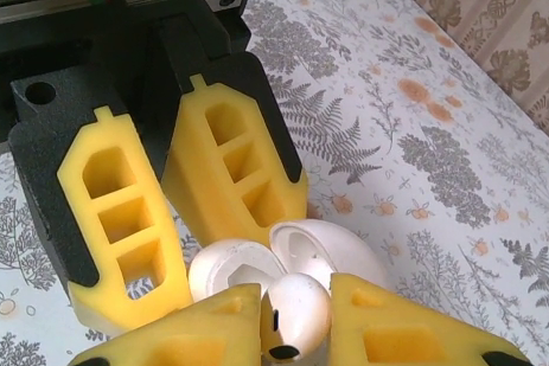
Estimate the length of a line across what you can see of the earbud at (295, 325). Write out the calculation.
Real span ≈ 1.4 cm
Edges: (295, 274), (295, 359)
Span in the image = 359 − 274 = 85 px
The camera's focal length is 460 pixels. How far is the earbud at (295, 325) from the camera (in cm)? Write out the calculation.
Distance = focal length × real span / span in the image = 460 × 1.4 / 85 = 7.6 cm
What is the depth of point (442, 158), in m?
0.495
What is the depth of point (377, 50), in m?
0.607
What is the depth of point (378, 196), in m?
0.429
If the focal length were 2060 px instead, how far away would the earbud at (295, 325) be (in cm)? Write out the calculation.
Distance = focal length × real span / span in the image = 2060 × 1.4 / 85 = 33.9 cm
